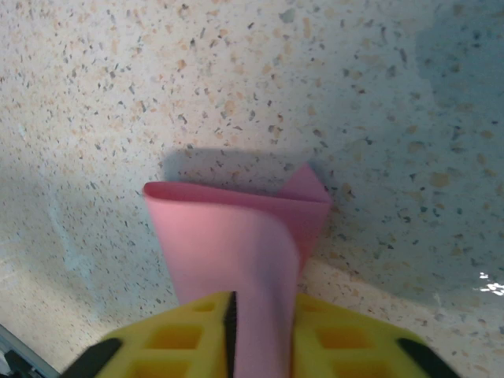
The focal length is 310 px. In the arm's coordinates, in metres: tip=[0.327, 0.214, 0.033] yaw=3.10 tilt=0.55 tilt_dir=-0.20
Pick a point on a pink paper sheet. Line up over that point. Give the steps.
Pink paper sheet: at (226, 240)
Spot straight below the gripper: (278, 281)
Error right in the picture ≈ -0.023 m
Error up in the picture ≈ 0.008 m
Picture right, in the arm's axes = (cos(yaw), sin(yaw)) = (cos(3.10), sin(3.10)) = (-0.999, 0.042)
Picture up, in the arm's axes = (-sin(yaw), cos(yaw)) = (-0.042, -0.999)
Move = error right * picture right + error up * picture up = -0.023 * (-0.999, 0.042) + 0.008 * (-0.042, -0.999) = (0.023, -0.009) m
Goal = tip + move = (0.327, 0.214) + (0.023, -0.009) = (0.350, 0.205) m
Length of the move = sqrt(0.023^2 + (-0.009)^2) = 0.025 m
Already lined up (within 0.02 m)? 0.025 >= 0.02, so no
